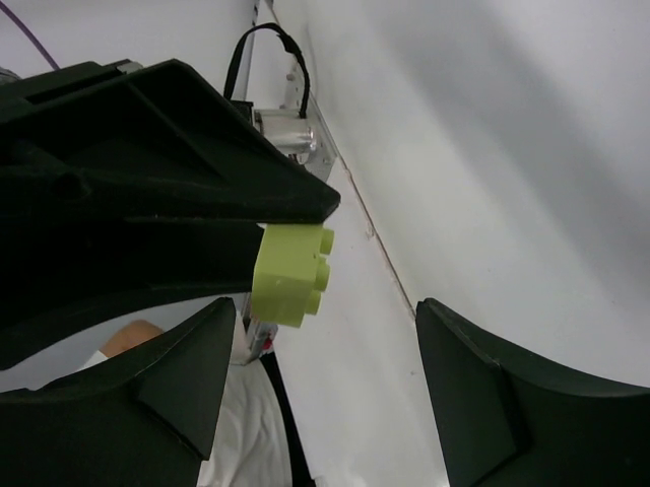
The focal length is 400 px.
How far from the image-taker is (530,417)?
0.220ft

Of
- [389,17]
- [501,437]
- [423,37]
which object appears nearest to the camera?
[501,437]

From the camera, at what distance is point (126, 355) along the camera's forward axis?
0.092 metres

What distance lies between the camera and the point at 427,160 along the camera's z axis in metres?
0.378

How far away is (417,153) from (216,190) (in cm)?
30.0

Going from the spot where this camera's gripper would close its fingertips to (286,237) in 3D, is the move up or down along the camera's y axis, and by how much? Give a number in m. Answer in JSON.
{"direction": "up", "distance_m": 0.025}

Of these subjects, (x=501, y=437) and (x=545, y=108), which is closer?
(x=501, y=437)

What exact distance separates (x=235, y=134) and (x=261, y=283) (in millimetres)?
56

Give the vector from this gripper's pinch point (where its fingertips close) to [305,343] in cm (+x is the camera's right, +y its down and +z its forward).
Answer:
(-4.9, 15.9, 61.2)

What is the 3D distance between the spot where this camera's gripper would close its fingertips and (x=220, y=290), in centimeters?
3.9

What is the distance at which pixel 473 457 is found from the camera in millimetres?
94

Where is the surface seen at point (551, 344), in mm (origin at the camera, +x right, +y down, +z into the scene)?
(156, 68, 282)

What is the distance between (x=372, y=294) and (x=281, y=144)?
0.243 metres

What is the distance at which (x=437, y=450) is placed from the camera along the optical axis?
41.9cm

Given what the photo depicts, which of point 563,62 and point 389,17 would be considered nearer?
point 563,62

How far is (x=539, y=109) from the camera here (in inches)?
10.44

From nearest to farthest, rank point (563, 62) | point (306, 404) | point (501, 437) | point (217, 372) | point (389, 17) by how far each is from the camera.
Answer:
point (501, 437) < point (217, 372) < point (563, 62) < point (389, 17) < point (306, 404)

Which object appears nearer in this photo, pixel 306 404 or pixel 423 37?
pixel 423 37

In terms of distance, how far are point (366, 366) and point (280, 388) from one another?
0.638m

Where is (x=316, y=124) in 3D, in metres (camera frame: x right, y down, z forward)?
(-0.023, -0.177, 0.567)

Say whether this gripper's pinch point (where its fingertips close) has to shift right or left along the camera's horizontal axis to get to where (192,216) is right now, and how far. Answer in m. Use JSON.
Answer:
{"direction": "left", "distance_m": 0.041}

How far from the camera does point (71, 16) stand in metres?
0.693

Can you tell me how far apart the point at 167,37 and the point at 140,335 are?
63.8cm

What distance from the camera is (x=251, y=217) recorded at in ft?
0.421

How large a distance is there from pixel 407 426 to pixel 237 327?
80.2 centimetres

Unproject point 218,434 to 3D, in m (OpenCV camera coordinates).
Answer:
(-0.287, 0.472, 1.004)

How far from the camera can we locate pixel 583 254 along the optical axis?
0.827 feet
